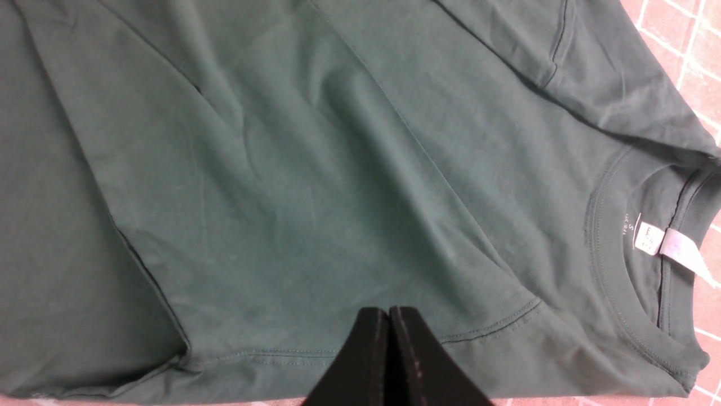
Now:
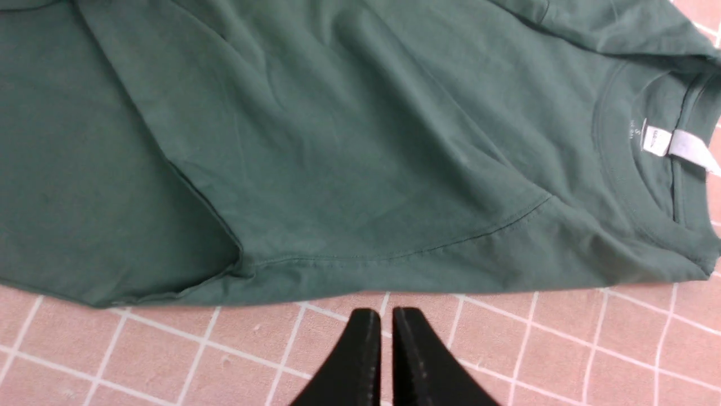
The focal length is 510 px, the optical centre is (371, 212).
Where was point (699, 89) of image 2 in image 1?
[697, 185]
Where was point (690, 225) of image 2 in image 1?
[674, 332]
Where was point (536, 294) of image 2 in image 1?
[511, 400]
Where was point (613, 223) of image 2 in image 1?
[596, 326]
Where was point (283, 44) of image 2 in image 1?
[264, 100]
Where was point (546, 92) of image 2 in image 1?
[542, 178]
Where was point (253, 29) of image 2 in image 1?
[232, 80]
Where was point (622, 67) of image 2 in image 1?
[623, 156]
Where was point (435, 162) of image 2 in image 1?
[419, 251]
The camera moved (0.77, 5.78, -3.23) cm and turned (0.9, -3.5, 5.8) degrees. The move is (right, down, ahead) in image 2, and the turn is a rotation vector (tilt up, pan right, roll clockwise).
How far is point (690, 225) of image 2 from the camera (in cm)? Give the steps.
In image 1: (674, 332)
Lens distortion: small
Without the rotation = (674, 332) rotated by (-0.9, 3.5, -5.8) degrees = (731, 311)
Shift in y = 311 - 225 = 86 px
Pixels from centre = 311 - 212 = 99 px
Depth = (focal length * move down - pixels from centre * move ahead) / shift = (510 * 5.78 - 99 * (-3.23)) / 86 = (2947.8 - (-319.77)) / 86 = 3267.57 / 86 = 38.0 cm
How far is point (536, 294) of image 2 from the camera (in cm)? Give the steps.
In image 1: (511, 400)
Lens distortion: small
Without the rotation = (511, 400) rotated by (-0.9, 3.5, -5.8) degrees = (565, 396)
Shift in y = 396 - 294 = 102 px
Pixels from centre = 396 - 212 = 184 px
Depth = (focal length * move down - pixels from centre * move ahead) / shift = (510 * 5.78 - 184 * (-3.23)) / 102 = (2947.8 - (-594.32)) / 102 = 3542.12 / 102 = 34.7 cm
